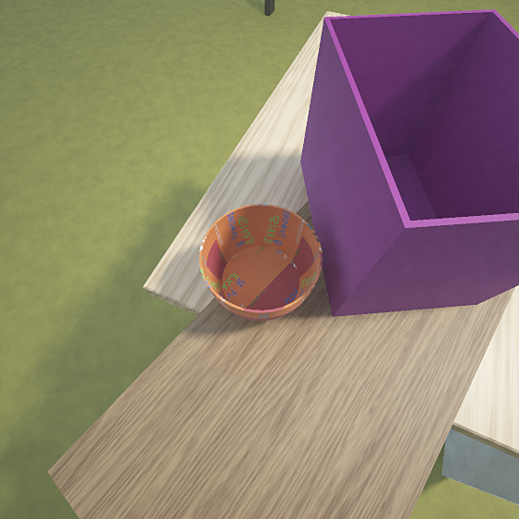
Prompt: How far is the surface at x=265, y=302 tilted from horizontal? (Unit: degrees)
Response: 0°

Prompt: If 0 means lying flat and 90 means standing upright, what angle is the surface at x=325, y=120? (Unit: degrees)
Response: 90°

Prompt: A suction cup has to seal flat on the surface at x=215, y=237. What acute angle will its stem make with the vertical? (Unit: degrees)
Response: 86°

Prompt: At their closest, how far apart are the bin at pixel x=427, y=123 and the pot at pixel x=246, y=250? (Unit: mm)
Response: 17 millimetres

